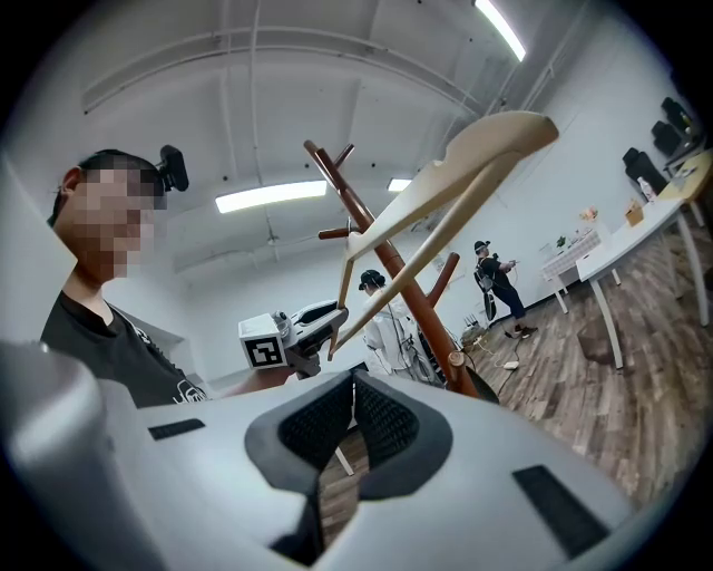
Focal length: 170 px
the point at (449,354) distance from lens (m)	0.20
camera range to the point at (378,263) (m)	3.28
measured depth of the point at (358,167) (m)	2.28
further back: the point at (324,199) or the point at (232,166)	point at (324,199)
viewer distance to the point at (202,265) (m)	2.13
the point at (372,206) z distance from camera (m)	3.06
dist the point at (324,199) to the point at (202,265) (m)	2.25
